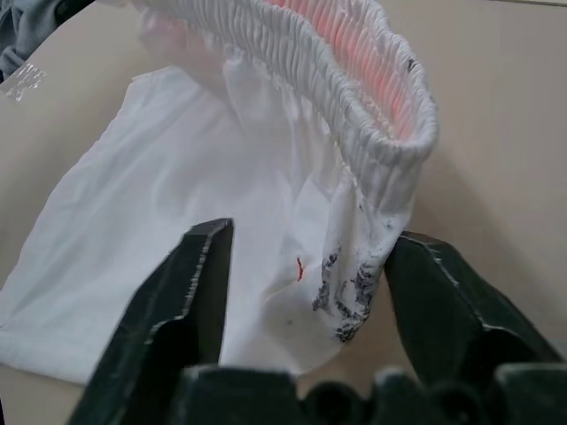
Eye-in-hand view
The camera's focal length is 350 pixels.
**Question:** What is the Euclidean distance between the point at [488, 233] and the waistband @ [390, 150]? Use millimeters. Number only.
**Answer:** 94

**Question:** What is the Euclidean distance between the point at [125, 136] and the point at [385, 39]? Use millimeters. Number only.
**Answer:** 241

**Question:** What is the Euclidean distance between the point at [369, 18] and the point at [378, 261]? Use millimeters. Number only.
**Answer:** 71

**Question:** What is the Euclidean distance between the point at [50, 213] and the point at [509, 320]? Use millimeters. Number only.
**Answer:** 314

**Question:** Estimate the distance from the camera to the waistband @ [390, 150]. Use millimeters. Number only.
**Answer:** 73

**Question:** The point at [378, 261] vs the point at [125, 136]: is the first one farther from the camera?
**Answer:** Nope.

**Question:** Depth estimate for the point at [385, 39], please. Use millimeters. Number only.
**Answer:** 95

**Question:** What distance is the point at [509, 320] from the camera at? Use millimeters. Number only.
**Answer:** 61

